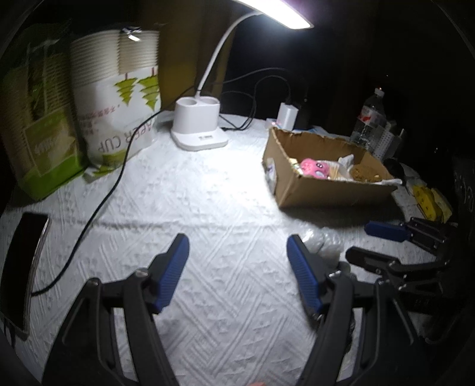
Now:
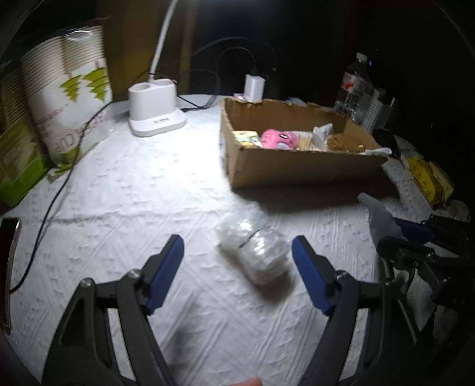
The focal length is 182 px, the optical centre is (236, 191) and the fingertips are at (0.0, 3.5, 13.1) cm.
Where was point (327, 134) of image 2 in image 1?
[349, 164]
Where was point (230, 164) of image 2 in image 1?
[280, 186]
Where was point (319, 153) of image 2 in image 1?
[350, 183]
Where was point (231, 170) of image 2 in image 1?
[280, 192]
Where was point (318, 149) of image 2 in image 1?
[344, 178]
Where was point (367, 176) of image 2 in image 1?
[380, 201]
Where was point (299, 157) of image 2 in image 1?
[335, 185]
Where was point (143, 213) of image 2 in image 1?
[206, 225]
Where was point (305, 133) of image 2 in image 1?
[333, 163]
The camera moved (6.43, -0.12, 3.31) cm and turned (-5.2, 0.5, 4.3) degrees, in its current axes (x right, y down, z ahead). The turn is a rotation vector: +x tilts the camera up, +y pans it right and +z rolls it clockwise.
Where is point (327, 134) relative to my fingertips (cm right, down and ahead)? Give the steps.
In image 1: (349, 164)
Lens distortion: too large to triangulate
Depth by eye ≈ 29.0 cm
Right of the camera ≈ 16.7 cm
Down from the camera ≈ -10.4 cm
From the fingertips = (right, down, depth) − fingertips = (16.7, -10.4, 29.0) − (0.0, 3.5, 13.1) = (16.7, -13.9, 15.9) cm
Is that point where the fingertips would close? no
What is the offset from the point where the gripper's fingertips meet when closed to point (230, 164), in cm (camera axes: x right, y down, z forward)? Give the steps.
In image 1: (280, 186)
Lens distortion: small
Corrected for the turn = (280, 186) rotated by (5.2, -0.5, -4.3) degrees = (278, 166)
Parallax in x = 278 − 230 = 48 px
Pixels from centre = 278 − 236 = 42 px
Depth = (focal length × move right − pixels from centre × move ahead) ÷ parallax = (182 × 6.43 − 42 × 3.31) ÷ 48 = (1170.26 − 139.02) ÷ 48 = 1031.24 ÷ 48 = 21.5 cm
Right of the camera = (x − centre x) × depth ÷ focal length = (230 − 236) × 21.5 ÷ 182 = -0.7 cm
Down from the camera = (y − centre y) × depth ÷ focal length = (164 − 191) × 21.5 ÷ 182 = -3.2 cm
From the fingertips = (right, down, depth) − fingertips = (-0.7, -3.2, 21.5) − (0.0, 3.5, 13.1) = (-0.7, -6.7, 8.4) cm
Is that point where the fingertips would close? no
